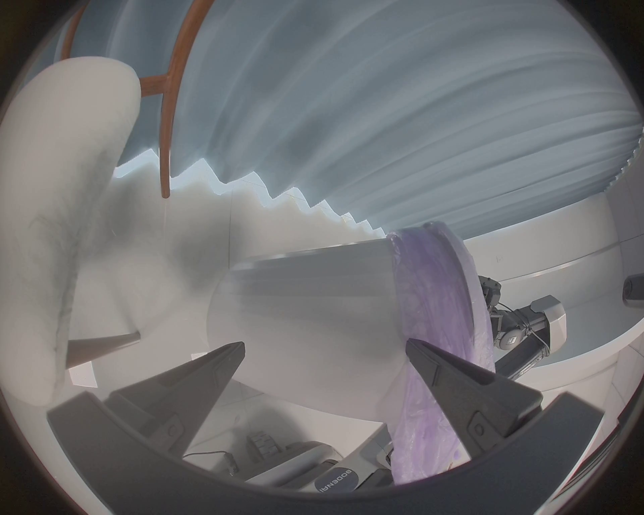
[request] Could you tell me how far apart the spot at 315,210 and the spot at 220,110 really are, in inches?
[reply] about 24 inches
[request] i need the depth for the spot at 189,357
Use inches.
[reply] about 14 inches
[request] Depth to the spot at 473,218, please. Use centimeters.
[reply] about 113 centimeters
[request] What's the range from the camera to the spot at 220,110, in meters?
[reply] about 0.33 meters
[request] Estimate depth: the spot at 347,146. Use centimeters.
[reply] about 54 centimeters
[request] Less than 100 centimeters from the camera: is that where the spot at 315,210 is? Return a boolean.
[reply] true
